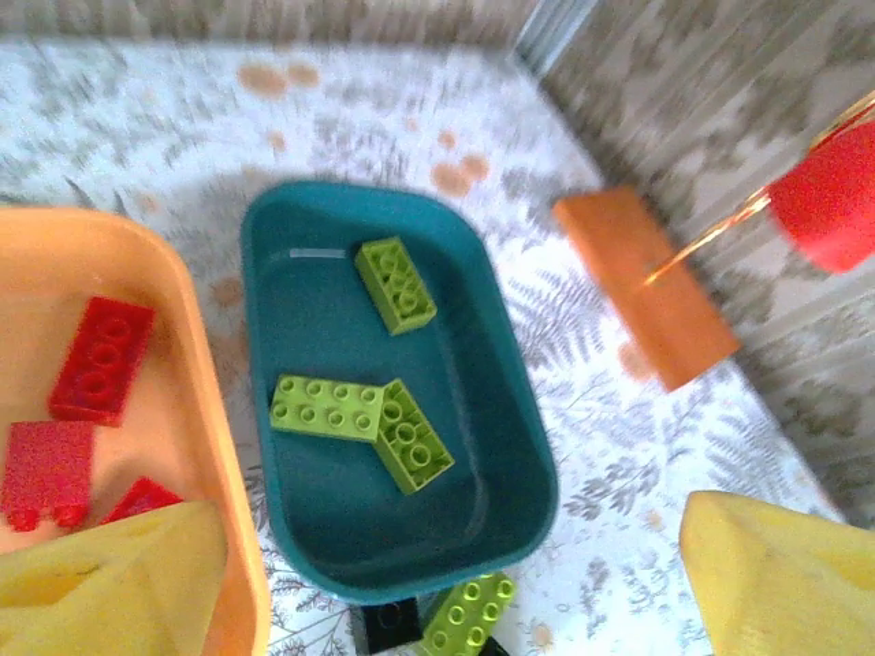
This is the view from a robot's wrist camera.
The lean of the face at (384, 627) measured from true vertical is 80 deg.
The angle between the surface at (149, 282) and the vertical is 11 deg.
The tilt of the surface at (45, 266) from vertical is 9 deg.
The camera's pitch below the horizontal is 51 deg.
